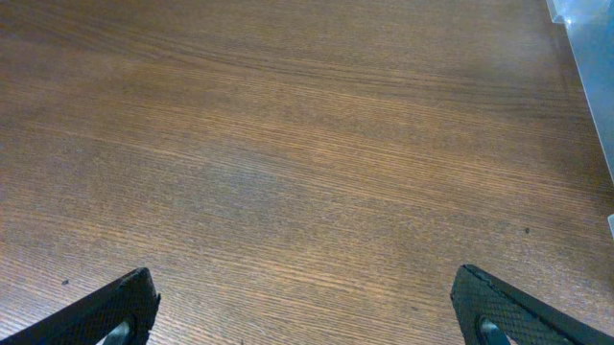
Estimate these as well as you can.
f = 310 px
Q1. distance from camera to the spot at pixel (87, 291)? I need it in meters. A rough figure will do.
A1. 0.22 meters

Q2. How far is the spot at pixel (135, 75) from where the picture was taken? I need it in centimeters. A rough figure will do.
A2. 31 centimeters

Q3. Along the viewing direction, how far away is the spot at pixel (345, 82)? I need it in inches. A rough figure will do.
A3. 11 inches

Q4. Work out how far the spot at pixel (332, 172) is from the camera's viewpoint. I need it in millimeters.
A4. 247 millimeters

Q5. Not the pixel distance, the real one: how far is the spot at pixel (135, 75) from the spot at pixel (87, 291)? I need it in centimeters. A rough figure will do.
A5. 20 centimeters

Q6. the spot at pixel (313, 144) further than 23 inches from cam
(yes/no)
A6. no

